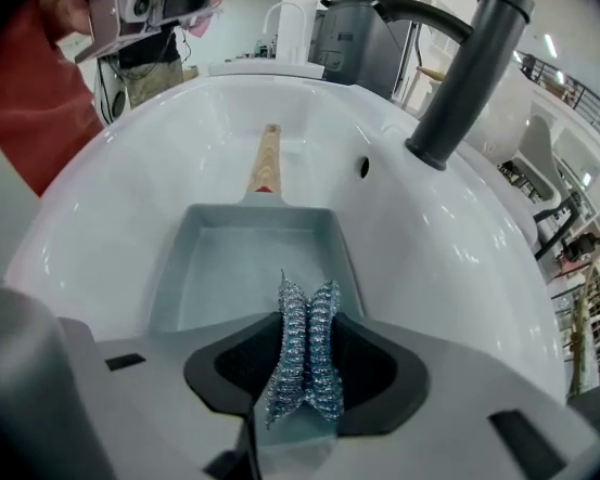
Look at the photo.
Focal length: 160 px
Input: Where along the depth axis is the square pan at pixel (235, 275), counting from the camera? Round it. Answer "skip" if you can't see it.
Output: 0.16 m
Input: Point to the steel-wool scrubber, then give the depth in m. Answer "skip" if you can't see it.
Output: (302, 296), 0.10 m
